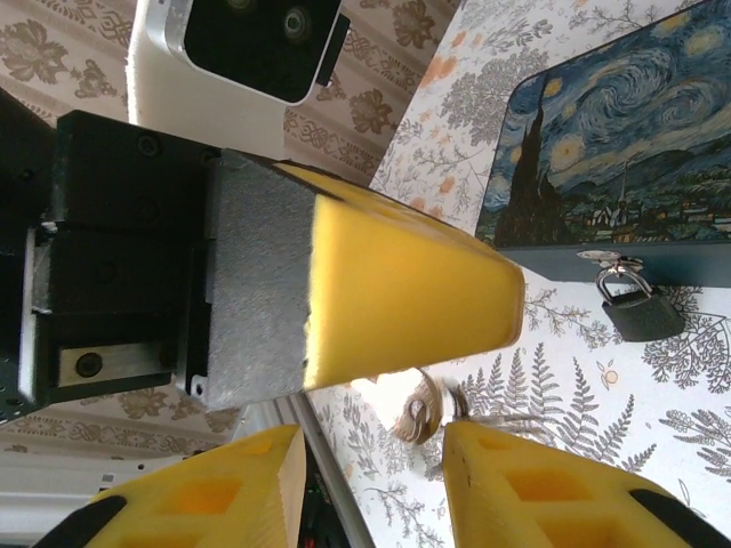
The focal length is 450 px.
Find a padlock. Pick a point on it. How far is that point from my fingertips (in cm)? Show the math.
Where the fingertips would meet: at (374, 443), depth ≈ 9.3 cm
Padlock: at (643, 314), depth ≈ 24.3 cm
Forward = object depth − fingertip depth = 24.3 − 9.3 = 15.0 cm
Right of the fingertips ≈ 15.0 cm
Down from the fingertips ≈ -1.3 cm
Total distance = √(forward² + right² + down²) = √(15.0² + 15.0² + (-1.3)²) = 21.3 cm
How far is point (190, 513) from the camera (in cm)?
6.8
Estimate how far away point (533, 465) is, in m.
0.071
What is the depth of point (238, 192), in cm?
9.3
